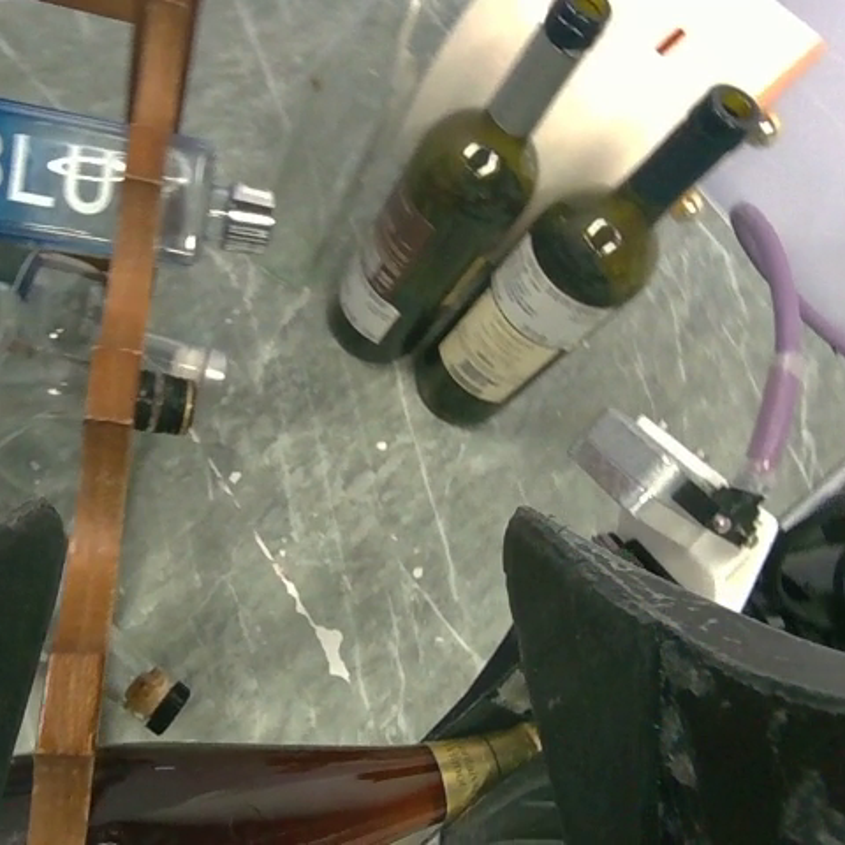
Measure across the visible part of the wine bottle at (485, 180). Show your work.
Real size ≈ 6.9 cm
Endpoints: (419, 141), (525, 204)
Size in pixels = √((525 - 419)² + (204 - 141)²) = 123 px
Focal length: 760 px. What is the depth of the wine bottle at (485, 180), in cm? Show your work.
Distance = focal length · real size / size in pixels = 760 · 6.9 / 123 = 42.6 cm
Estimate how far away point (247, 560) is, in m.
0.50
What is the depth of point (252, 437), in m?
0.53
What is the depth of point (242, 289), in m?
0.58
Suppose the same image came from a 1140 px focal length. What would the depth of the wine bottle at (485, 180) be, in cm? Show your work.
Distance = focal length · real size / size in pixels = 1140 · 6.9 / 123 = 64.0 cm
